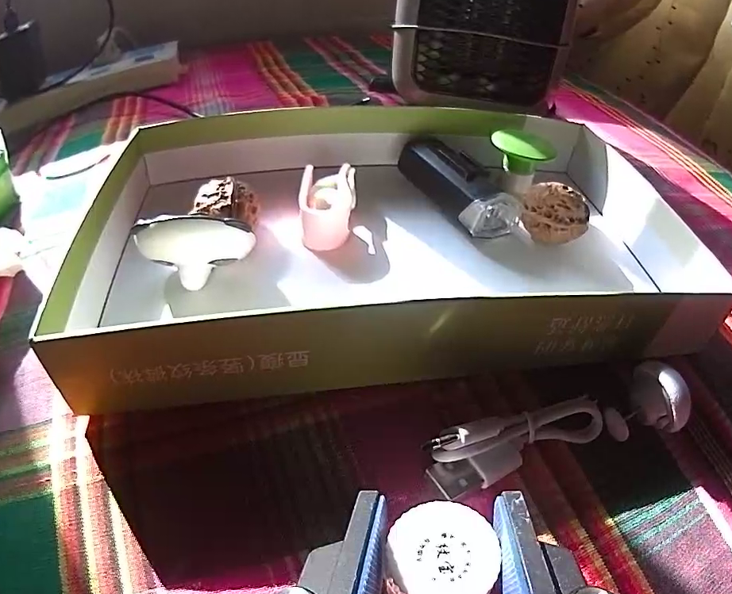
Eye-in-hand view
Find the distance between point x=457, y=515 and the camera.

~10.2 centimeters

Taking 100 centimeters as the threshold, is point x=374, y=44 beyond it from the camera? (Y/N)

N

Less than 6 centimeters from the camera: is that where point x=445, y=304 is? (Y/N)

N

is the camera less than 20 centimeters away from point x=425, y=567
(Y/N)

Y

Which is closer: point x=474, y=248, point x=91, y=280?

point x=91, y=280

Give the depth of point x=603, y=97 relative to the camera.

~44.0 centimeters

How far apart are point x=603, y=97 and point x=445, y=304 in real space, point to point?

~43.9 centimeters

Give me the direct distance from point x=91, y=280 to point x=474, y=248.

~15.4 centimeters

